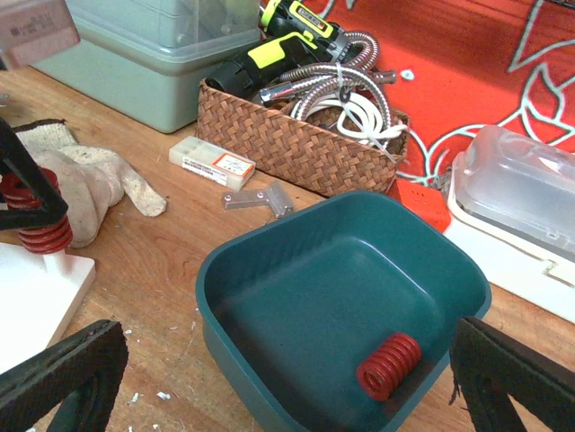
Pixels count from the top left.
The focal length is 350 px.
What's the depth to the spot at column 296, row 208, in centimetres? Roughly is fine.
42cm

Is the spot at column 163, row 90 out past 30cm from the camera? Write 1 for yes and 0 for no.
1

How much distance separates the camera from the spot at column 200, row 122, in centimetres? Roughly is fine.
44cm

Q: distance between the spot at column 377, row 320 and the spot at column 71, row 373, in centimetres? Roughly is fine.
29cm

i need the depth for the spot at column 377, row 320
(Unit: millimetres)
326mm

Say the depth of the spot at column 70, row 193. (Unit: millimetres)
300mm

